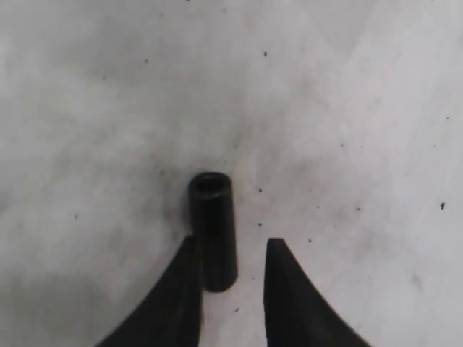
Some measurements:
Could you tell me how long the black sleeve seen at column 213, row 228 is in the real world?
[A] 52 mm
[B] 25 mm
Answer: A
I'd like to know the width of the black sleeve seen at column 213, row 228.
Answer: 18 mm
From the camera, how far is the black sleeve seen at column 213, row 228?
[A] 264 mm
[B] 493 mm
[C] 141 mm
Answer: C
